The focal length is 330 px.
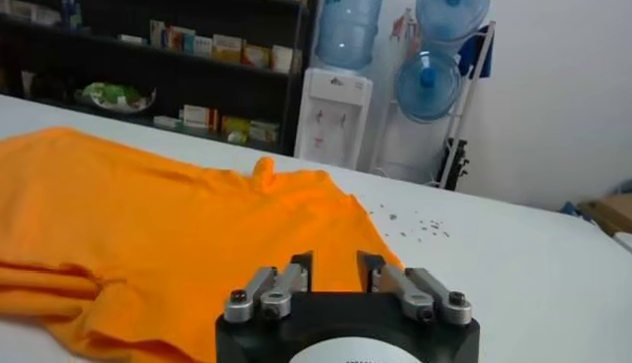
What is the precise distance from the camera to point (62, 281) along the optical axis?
24.5cm

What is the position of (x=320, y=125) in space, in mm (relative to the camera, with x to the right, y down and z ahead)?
(21, -252, 1483)

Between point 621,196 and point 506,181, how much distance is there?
54.9 cm

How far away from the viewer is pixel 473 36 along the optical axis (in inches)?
50.56

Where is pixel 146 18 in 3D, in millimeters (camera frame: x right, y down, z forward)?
(-901, -865, 1753)

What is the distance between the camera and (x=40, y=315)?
0.720 ft

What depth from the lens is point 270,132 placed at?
1.780 metres

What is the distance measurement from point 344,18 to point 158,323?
1388mm

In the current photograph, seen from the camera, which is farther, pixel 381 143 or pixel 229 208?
pixel 381 143

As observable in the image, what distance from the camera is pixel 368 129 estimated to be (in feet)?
5.584

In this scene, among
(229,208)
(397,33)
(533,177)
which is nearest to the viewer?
(229,208)

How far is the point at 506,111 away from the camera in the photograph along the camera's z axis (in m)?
1.684

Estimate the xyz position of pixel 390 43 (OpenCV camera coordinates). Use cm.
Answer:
(36.1, -66.2, 157.7)

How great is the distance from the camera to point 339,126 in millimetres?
1478

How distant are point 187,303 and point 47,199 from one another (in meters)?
0.218

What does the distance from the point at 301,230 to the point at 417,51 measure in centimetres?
126.0

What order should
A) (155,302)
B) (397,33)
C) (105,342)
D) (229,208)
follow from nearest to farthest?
(105,342)
(155,302)
(229,208)
(397,33)

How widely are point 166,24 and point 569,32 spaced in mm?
1994

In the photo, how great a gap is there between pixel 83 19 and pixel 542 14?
7.677 feet

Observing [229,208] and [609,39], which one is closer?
[229,208]

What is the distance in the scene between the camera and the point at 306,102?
1.433m

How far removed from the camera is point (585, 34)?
151.8 centimetres

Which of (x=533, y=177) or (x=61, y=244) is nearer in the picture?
(x=61, y=244)
